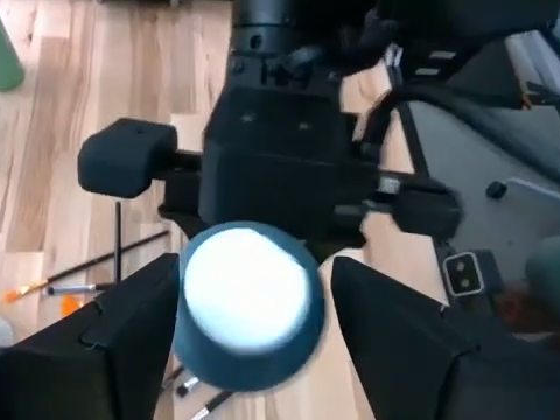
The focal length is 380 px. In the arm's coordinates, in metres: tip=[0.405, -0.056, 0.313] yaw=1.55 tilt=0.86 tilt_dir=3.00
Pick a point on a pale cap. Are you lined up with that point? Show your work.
Pale cap: at (245, 291)
Where the gripper would land if lowered straight down: (259, 279)
Offset right in the image: about -0.009 m
Offset up in the image: about -0.012 m
Image right, in the arm's axes = (cos(yaw), sin(yaw)) = (cos(1.55), sin(1.55)) = (0.021, 1.000)
Image up, in the arm's axes = (-sin(yaw), cos(yaw)) = (-1.000, 0.021)
Move = offset right * image right + offset up * image up = -0.009 * (0.021, 1.000) + (-0.012) * (-1.000, 0.021) = (0.012, -0.009) m
Target = tip + move = (0.405, -0.056) + (0.012, -0.009) = (0.417, -0.065) m
Length of the move = sqrt(0.012^2 + (-0.009)^2) = 0.015 m
Lined up (within 0.02 m)? 0.015 < 0.02, so yes
